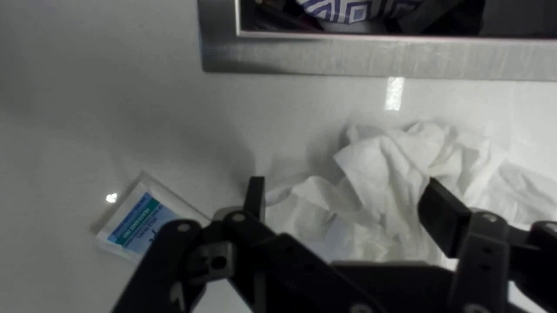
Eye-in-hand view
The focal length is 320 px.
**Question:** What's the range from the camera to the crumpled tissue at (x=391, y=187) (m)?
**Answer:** 0.162m.

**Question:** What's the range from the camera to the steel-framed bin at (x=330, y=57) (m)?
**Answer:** 0.149m.

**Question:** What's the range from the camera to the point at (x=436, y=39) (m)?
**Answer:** 0.147m.

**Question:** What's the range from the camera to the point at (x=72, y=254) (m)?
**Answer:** 0.186m.

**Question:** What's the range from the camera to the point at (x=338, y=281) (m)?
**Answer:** 0.077m.

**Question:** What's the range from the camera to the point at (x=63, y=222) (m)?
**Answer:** 0.179m.

